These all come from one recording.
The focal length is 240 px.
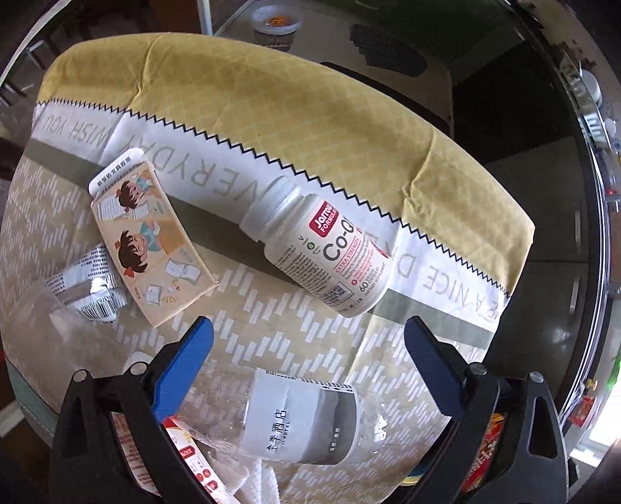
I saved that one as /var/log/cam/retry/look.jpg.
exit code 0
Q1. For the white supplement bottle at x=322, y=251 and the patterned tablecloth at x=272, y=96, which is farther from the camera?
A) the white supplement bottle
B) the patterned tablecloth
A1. B

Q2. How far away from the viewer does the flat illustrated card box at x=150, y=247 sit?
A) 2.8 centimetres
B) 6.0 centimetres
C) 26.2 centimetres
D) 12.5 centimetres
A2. D

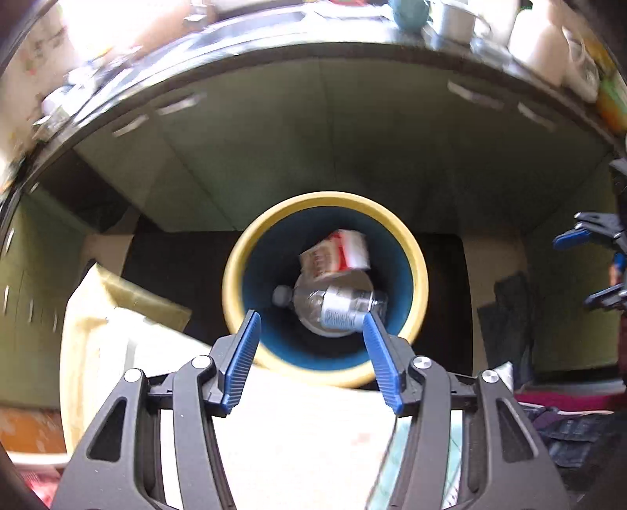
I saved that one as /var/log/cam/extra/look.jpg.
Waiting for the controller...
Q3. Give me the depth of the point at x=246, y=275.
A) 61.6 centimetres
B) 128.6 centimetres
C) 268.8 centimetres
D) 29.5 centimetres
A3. D

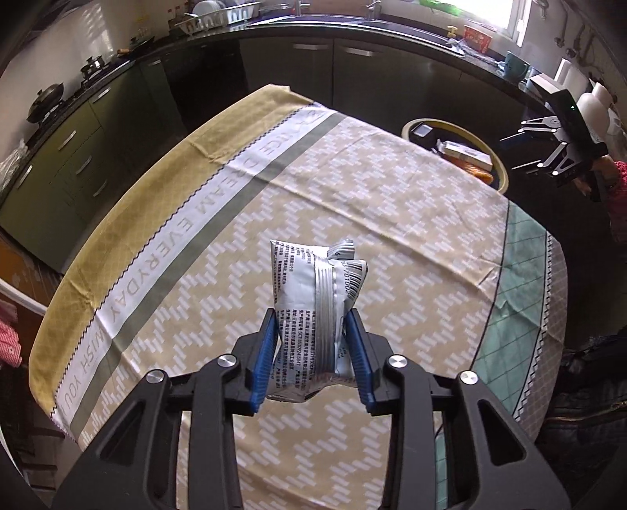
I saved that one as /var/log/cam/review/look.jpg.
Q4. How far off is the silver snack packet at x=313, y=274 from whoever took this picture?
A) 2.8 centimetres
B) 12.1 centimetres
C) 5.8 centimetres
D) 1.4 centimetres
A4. B

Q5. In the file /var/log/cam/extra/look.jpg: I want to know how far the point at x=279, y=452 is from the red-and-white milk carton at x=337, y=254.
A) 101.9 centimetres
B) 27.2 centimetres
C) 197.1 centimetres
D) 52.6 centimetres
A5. B

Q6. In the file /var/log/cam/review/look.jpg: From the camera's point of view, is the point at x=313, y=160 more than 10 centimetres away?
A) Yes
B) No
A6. A

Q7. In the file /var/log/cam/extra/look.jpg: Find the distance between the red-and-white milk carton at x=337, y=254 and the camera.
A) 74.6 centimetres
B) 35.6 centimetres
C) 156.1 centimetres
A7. B

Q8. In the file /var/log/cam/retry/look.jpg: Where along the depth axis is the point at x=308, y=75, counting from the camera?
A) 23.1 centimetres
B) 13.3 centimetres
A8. B

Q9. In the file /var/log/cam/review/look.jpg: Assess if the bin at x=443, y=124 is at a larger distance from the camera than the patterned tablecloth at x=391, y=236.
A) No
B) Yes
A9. B

